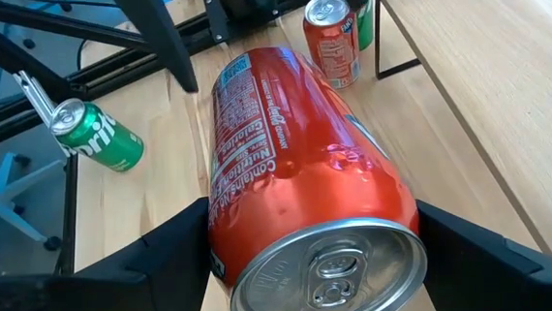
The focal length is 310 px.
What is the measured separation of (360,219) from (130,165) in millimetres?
493

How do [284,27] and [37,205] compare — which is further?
[37,205]

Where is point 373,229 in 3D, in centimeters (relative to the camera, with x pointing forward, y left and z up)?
(7.4, -2.3, -1.8)

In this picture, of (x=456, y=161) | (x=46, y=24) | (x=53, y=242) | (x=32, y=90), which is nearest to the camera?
(x=456, y=161)

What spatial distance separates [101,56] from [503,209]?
732mm

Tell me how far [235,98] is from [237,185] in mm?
44

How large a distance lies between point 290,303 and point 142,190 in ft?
1.480

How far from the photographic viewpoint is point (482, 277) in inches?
2.66

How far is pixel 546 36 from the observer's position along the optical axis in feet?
0.812

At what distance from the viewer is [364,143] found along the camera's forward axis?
8.7 cm

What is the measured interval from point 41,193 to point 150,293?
2033 millimetres

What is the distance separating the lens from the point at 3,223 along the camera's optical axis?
1.661 meters

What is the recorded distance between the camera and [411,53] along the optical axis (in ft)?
1.480

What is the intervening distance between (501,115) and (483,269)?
0.709ft

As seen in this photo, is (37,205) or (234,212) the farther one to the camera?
(37,205)

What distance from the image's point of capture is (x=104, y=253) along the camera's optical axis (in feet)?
1.501

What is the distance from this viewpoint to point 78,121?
0.409 metres

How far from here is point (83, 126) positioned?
412 mm

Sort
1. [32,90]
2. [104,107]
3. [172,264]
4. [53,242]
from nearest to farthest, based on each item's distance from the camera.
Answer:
[172,264], [32,90], [104,107], [53,242]

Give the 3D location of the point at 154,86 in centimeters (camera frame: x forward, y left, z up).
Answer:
(57.9, 22.0, 12.5)

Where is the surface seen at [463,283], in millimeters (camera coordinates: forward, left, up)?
(74, -45, -31)

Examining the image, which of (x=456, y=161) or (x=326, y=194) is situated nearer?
(x=326, y=194)

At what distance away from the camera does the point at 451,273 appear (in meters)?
0.078
